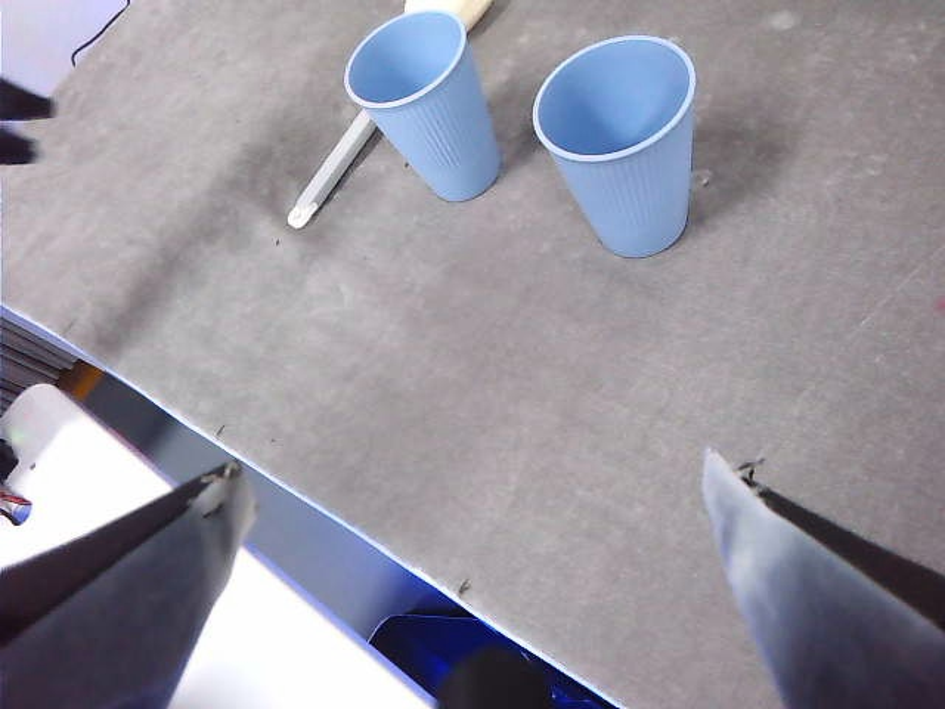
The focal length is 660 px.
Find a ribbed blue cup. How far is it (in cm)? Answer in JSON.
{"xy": [612, 117], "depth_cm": 39.3}
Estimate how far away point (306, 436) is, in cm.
44.9
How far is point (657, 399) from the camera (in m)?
0.375
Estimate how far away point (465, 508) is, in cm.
38.6
